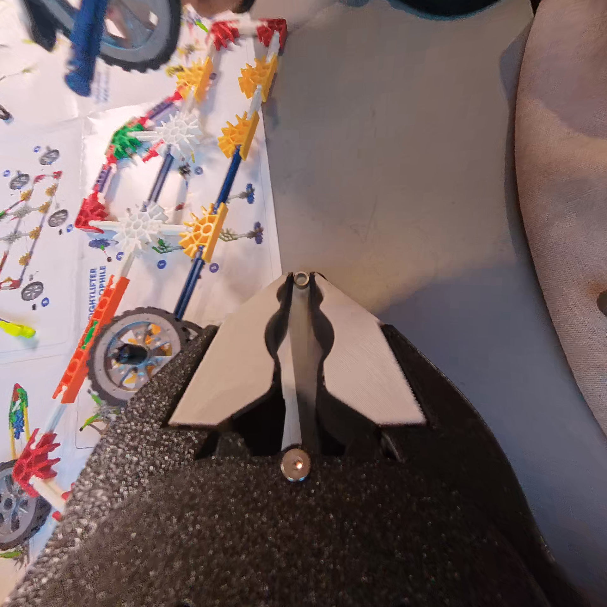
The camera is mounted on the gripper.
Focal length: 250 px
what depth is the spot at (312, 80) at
19.1 centimeters
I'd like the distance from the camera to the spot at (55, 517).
14.3 centimeters
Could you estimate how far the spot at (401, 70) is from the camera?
18.3 centimeters
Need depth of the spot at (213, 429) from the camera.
6.3 centimeters
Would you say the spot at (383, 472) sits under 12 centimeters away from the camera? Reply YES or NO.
YES
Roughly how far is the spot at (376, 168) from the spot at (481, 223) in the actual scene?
7.4 centimeters
